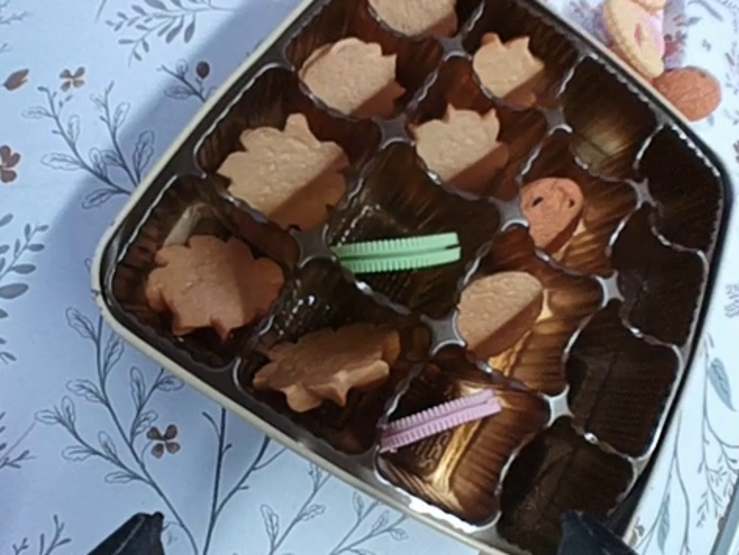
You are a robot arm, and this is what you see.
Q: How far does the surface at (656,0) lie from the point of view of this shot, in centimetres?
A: 26.6 cm from the camera.
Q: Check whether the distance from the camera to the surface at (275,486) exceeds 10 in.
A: No
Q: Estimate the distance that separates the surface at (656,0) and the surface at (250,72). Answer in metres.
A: Somewhere around 0.267 m.
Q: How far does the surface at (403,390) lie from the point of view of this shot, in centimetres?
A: Roughly 14.9 cm.
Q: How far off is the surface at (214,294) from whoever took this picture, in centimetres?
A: Estimated at 15.4 cm.
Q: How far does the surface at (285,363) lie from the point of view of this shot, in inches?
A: Maybe 6.2 in.
